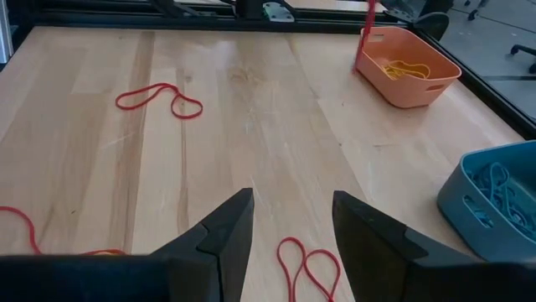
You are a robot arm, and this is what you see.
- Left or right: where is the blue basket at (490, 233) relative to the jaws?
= right
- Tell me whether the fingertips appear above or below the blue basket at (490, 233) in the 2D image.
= above
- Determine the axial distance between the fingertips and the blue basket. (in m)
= 0.106
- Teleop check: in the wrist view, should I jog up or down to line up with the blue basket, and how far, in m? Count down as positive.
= +0.098
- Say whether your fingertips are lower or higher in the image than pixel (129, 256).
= higher
